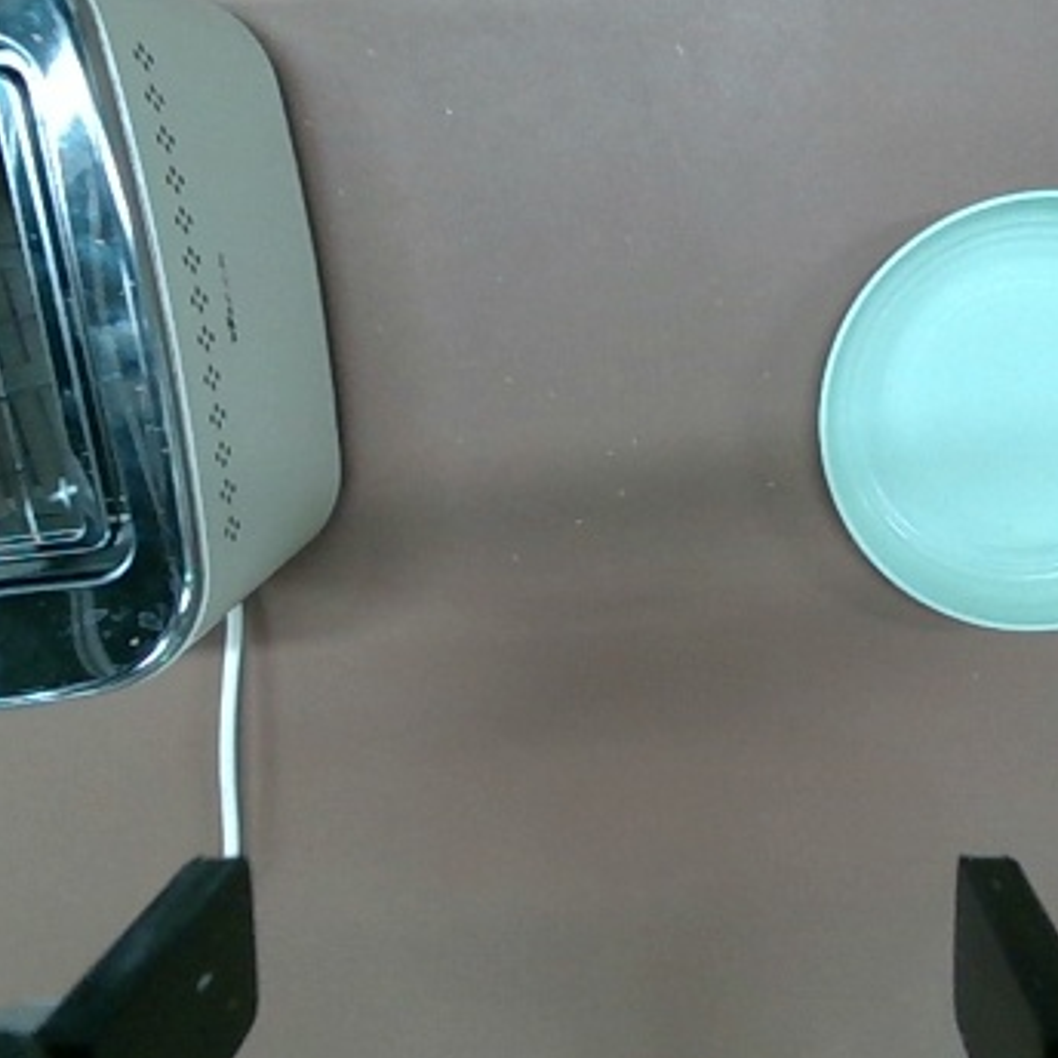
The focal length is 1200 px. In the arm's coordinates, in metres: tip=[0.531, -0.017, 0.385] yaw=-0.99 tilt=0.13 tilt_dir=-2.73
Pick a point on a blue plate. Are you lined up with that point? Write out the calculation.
Blue plate: pixel (1047, 379)
Spot straight below the gripper: (679, 386)
Gap right in the picture ≈ 0.168 m
Gap up in the picture ≈ 0.000 m
Picture right, in the arm's axes = (cos(yaw), sin(yaw)) = (cos(-0.99), sin(-0.99)) = (0.549, -0.836)
Picture up, in the arm's axes = (-sin(yaw), cos(yaw)) = (0.836, 0.549)
Move = gap right × picture right + gap up × picture up = 0.168 × (0.549, -0.836) + 0.000 × (0.836, 0.549) = (0.092, -0.140) m
Goal = tip + move = (0.531, -0.017) + (0.092, -0.140) = (0.623, -0.157) m
Distance to move = √(0.092² + (-0.140)²) = 0.168 m
Lined up (within 0.02 m)? 0.168 ≥ 0.02, so no
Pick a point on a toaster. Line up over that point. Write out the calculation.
Toaster: pixel (13, 416)
Spot straight below the gripper: (679, 386)
Gap right in the picture ≈ -0.220 m
Gap up in the picture ≈ 0.021 m (as if seen from straight overhead; perspective puts the point's pixel below the landing spot)
Picture right, in the arm's axes = (cos(yaw), sin(yaw)) = (cos(-0.99), sin(-0.99)) = (0.549, -0.836)
Picture up, in the arm's axes = (-sin(yaw), cos(yaw)) = (0.836, 0.549)
Move = gap right × picture right + gap up × picture up = -0.220 × (0.549, -0.836) + 0.021 × (0.836, 0.549) = (-0.103, 0.195) m
Goal = tip + move = (0.531, -0.017) + (-0.103, 0.195) = (0.428, 0.178) m
Distance to move = √((-0.103)² + 0.195²) = 0.221 m
Lined up before moving (within 0.02 m)? 0.221 ≥ 0.02, so no
